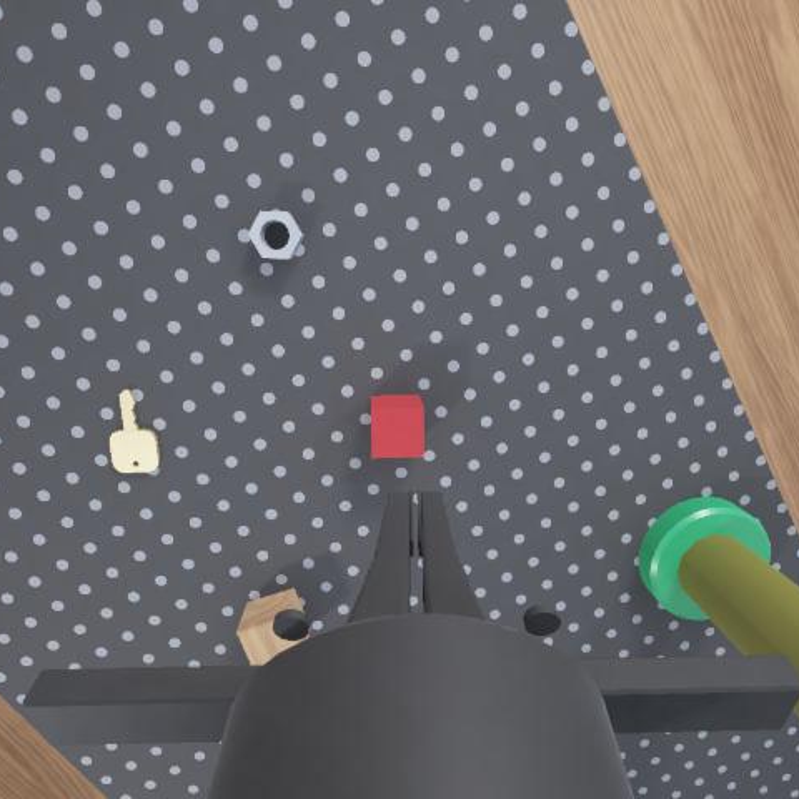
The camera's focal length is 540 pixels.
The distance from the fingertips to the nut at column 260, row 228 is 231 mm.
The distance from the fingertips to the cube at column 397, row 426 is 195 mm.
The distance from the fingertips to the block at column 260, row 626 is 267 mm.
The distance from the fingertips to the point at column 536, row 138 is 271 mm.
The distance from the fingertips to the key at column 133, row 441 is 275 mm.
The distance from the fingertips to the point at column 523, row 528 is 273 mm.
